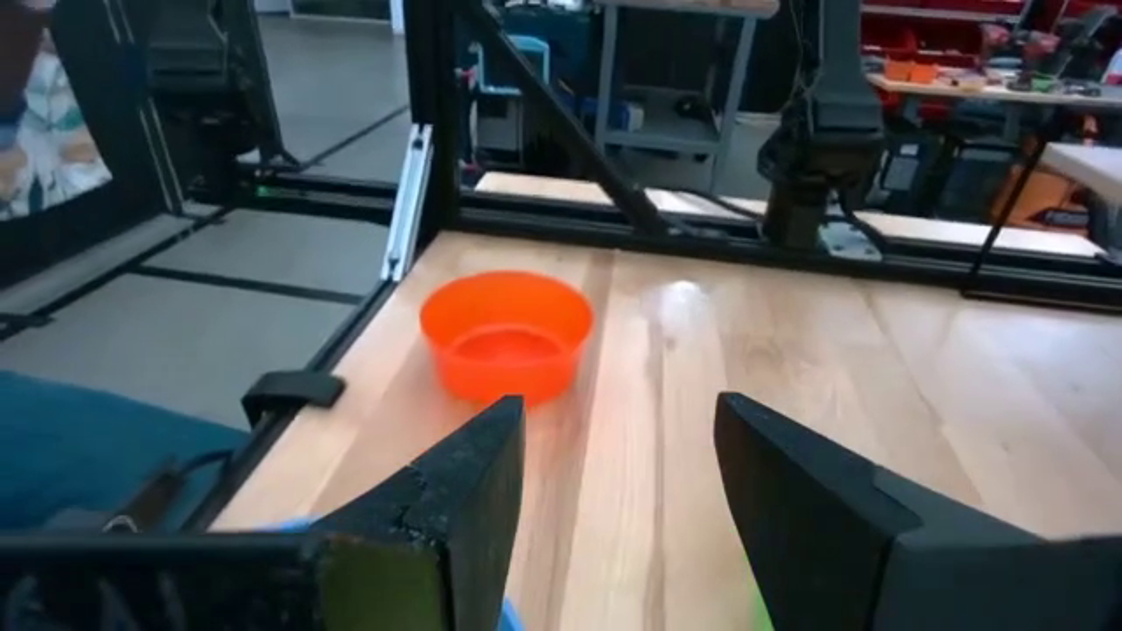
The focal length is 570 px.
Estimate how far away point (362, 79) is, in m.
4.082
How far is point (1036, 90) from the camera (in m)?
2.344
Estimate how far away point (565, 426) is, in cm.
35.5
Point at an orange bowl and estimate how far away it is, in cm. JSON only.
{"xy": [504, 318], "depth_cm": 43.1}
